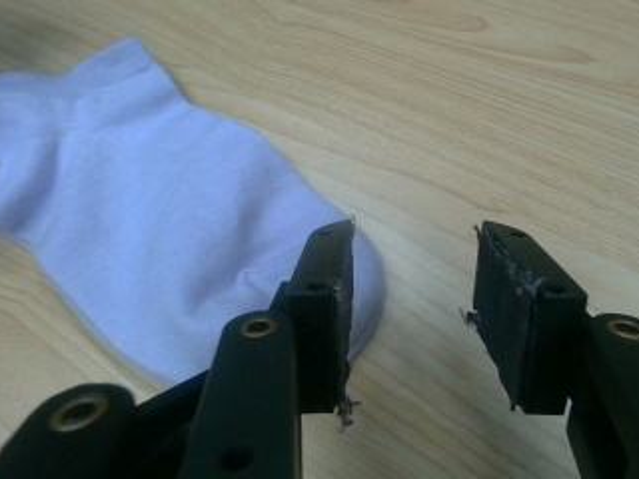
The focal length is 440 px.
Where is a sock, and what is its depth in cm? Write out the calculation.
Pixel: (152, 222)
Opposite edges: (50, 280), (194, 106)
Size in the image = √((194 - 50)² + (280 - 106)²) = 226 px
True size ≈ 8.5 cm
Depth = focal length × true size / size in the image = 440 × 8.5 / 226 = 16.5 cm
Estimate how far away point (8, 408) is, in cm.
12.9
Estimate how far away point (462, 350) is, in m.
0.132
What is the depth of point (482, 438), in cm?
12.0
